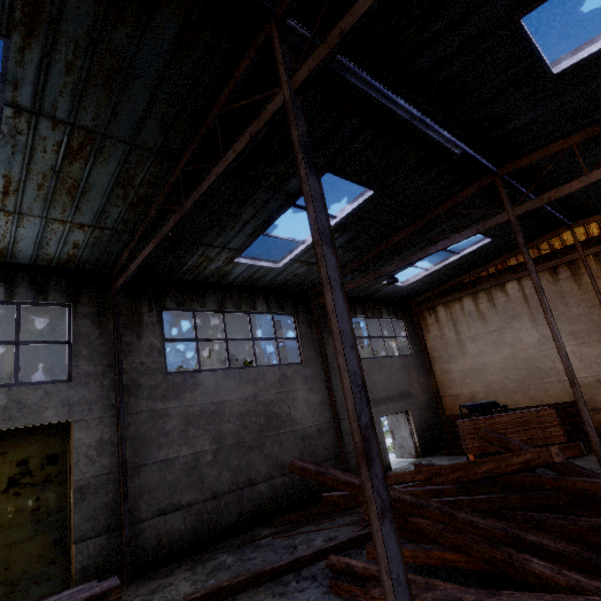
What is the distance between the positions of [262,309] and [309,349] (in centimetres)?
262

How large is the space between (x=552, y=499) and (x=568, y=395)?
11378 mm

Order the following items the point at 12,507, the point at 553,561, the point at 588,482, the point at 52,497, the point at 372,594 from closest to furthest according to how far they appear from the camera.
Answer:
1. the point at 553,561
2. the point at 372,594
3. the point at 588,482
4. the point at 12,507
5. the point at 52,497

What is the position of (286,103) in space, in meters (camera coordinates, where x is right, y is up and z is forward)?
(-0.20, 2.54, 4.76)

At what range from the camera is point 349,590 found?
21.0ft

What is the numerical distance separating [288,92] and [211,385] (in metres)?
9.02

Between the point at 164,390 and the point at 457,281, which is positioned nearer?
the point at 164,390

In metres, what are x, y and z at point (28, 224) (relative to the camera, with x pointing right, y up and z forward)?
(-6.01, 1.68, 7.83)

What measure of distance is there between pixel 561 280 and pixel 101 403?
1814 centimetres

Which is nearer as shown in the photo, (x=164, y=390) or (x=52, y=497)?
(x=52, y=497)

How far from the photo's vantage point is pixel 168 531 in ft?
30.7

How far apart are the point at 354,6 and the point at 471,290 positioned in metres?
17.0

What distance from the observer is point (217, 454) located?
1089 centimetres

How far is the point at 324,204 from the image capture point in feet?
14.7

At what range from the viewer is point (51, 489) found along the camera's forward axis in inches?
323

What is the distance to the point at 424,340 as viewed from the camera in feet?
67.6

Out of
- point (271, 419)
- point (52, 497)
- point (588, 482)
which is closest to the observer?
point (588, 482)

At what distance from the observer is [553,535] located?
5.87 m

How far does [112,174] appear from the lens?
23.6 feet

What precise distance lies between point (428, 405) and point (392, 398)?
9.85ft

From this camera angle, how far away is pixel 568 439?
13.9 metres

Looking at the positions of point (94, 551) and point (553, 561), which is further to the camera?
point (94, 551)

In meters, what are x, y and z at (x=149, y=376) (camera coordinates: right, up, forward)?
(-4.32, -2.18, 10.28)
